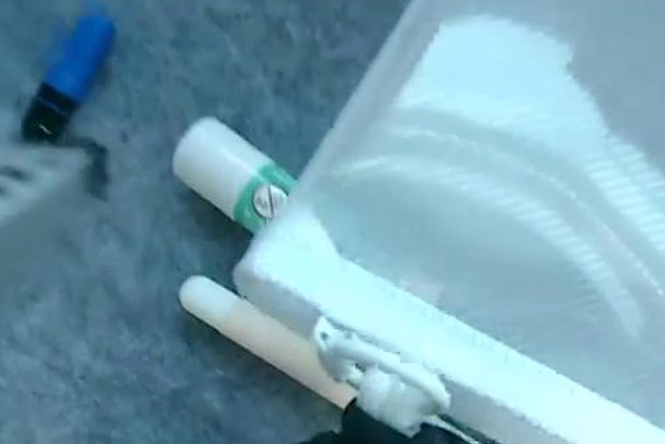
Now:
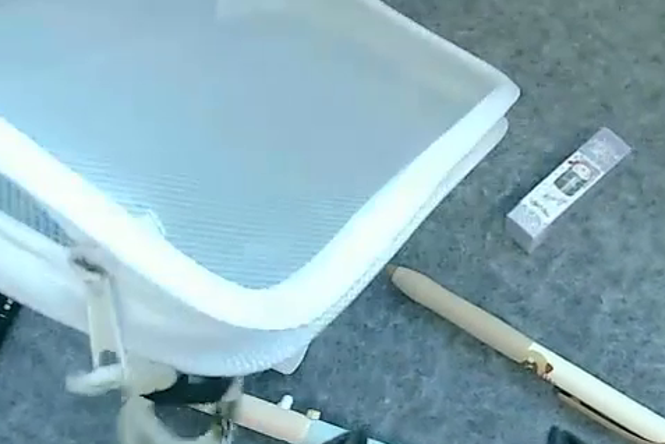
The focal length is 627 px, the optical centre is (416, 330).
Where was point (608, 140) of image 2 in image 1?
out of view
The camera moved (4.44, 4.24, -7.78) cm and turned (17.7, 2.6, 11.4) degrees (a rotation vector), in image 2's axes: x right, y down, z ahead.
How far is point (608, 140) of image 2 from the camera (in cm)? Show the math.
In image 1: out of view, so can't triangulate
Estimated depth ≈ 26.5 cm
